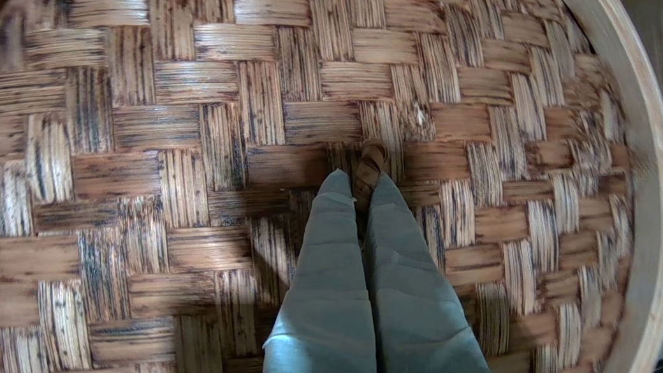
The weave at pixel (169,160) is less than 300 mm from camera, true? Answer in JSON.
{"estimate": true}
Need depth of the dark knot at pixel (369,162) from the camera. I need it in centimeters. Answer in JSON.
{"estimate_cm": 14.2}
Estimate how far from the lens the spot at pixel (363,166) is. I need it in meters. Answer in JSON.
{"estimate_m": 0.141}
